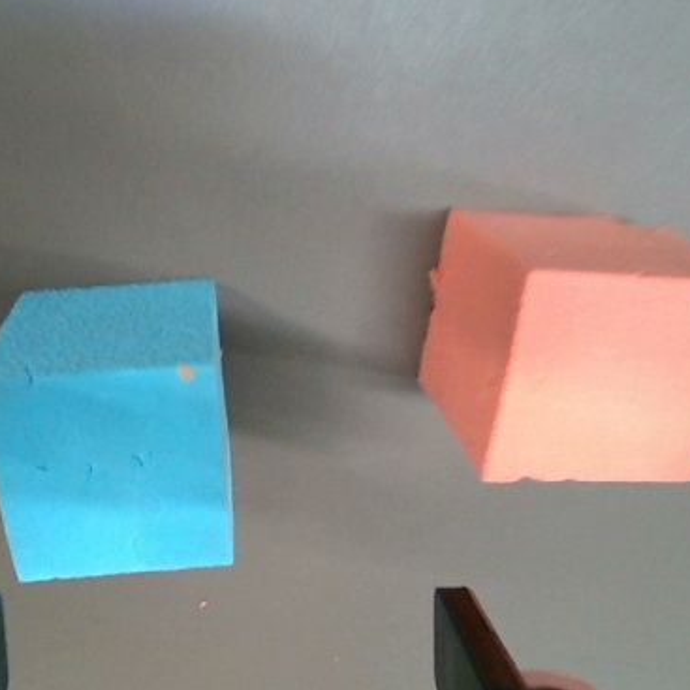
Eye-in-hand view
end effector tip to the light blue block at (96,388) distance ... 56 mm
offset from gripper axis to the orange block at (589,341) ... 87 mm right and 57 mm up
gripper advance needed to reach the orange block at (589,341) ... 15 mm
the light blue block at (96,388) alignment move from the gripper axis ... 29 mm left and 46 mm up
